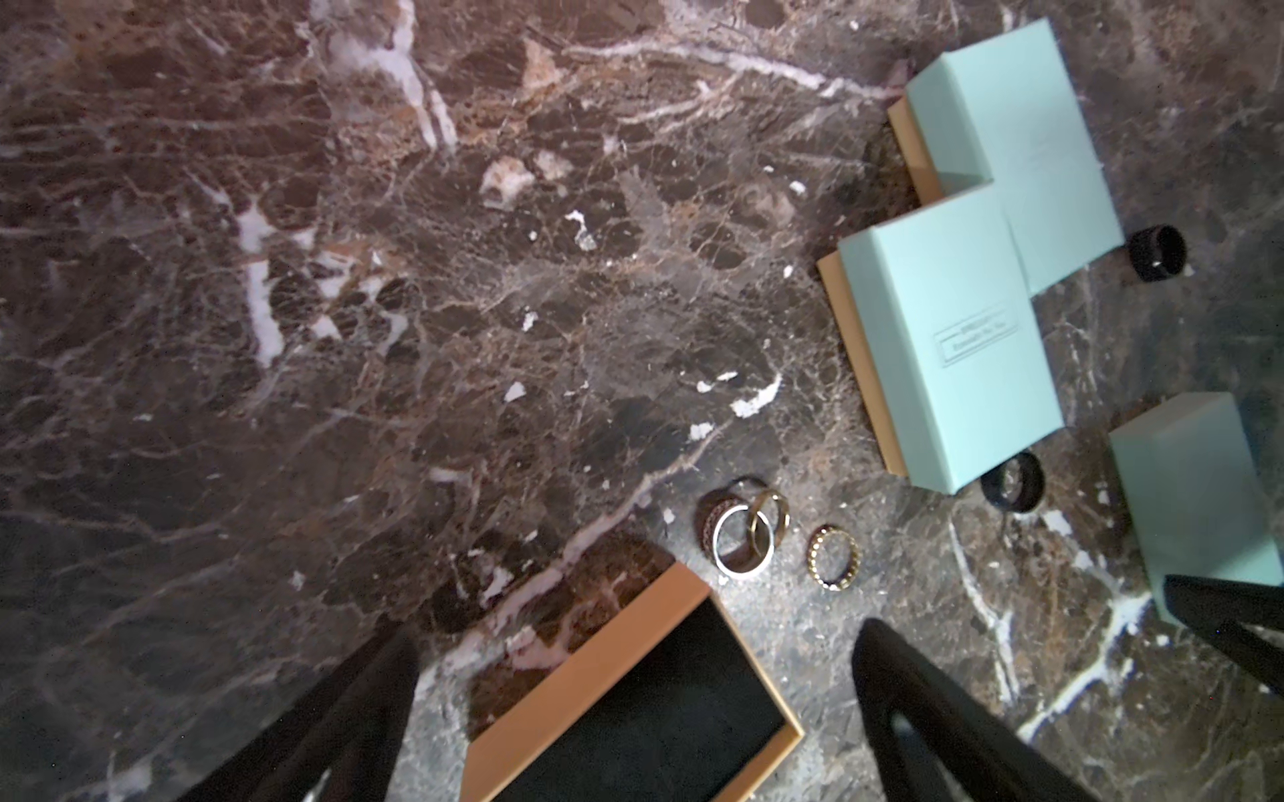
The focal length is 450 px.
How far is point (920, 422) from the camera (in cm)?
13.9
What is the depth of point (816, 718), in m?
0.153
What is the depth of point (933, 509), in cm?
16.9
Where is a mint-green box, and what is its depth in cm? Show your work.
Position in the image: (992, 98)
Opposite edges: (972, 45), (1060, 279)
Span in the image = sqrt((1060 - 972)^2 + (279 - 45)^2) = 250 px
Physical span ≈ 7.8 cm
Distance from the camera = focal length * physical span / span in the image = 450 * 7.8 / 250 = 14.0 cm
